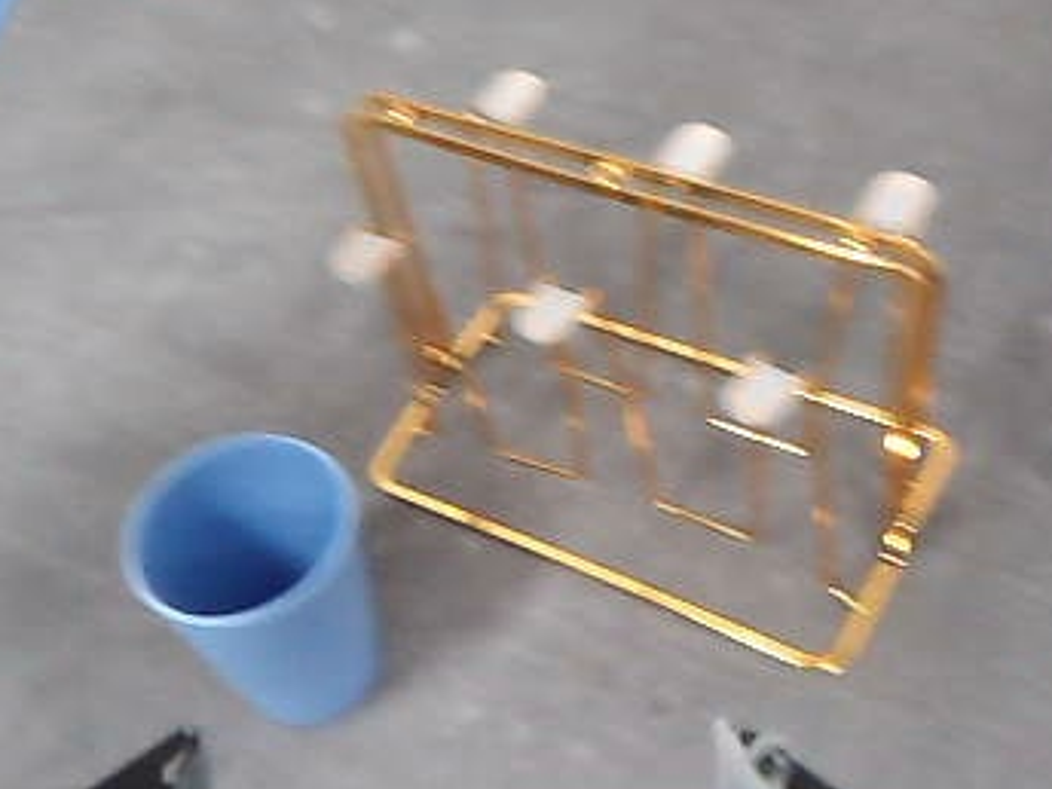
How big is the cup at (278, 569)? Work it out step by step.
Real span ≈ 11.4 cm
Opposite edges: (170, 465), (377, 664)
Span in the image = √((377 − 170)² + (664 − 465)²) = 287 px
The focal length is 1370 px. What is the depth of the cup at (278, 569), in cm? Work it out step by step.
Depth = focal length × real span ÷ span in the image = 1370 × 11.4 ÷ 287 = 54.4 cm
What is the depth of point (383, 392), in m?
0.660
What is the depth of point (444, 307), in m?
0.685
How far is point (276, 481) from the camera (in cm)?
52.7
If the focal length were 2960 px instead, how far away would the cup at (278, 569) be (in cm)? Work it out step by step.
Depth = focal length × real span ÷ span in the image = 2960 × 11.4 ÷ 287 = 117.6 cm
